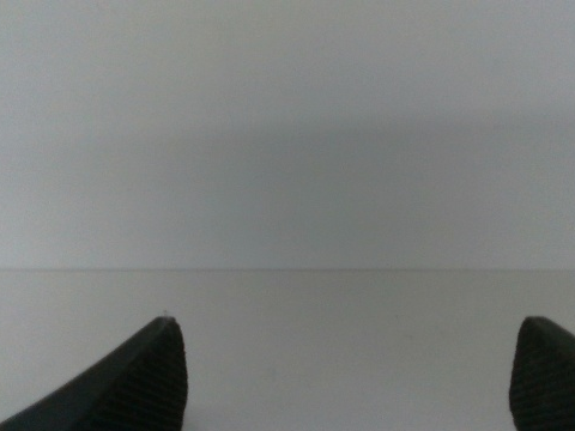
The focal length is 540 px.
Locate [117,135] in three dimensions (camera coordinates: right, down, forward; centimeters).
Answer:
(-17.8, -8.4, 58.6)

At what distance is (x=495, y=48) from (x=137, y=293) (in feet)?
1.485

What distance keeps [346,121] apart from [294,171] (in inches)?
3.14

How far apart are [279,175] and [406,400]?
25.4cm

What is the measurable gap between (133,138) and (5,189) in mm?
191

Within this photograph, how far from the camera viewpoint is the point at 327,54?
1.621ft

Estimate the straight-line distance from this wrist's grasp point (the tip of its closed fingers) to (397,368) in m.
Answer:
0.399

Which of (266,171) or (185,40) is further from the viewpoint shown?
(266,171)

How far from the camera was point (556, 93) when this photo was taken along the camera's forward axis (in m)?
0.471

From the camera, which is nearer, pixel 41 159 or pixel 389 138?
pixel 389 138

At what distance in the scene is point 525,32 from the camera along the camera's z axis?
451 millimetres

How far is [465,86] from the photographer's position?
0.484m

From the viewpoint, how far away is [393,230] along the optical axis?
1.898ft

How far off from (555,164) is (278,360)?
32.4cm

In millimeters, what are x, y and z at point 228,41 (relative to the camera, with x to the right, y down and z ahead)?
(-55, -161, 507)

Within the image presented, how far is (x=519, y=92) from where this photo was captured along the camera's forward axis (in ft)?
1.567

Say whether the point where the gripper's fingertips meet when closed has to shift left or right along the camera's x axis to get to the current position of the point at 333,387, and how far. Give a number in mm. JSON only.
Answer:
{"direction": "right", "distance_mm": 28}

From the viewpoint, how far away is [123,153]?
0.597 metres

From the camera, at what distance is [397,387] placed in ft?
1.556

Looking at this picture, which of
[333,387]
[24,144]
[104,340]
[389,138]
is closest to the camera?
[333,387]

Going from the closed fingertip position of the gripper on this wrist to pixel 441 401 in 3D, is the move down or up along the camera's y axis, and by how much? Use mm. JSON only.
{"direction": "down", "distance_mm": 127}

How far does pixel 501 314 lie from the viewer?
529mm

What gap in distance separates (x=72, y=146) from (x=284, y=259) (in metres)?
0.263

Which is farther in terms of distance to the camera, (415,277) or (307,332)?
(415,277)

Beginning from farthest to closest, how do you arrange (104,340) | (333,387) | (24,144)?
1. (24,144)
2. (104,340)
3. (333,387)

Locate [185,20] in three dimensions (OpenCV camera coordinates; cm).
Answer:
(-9.4, -17.9, 50.6)

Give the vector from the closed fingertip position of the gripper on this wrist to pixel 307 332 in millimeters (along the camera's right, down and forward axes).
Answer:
(6, 87, 429)
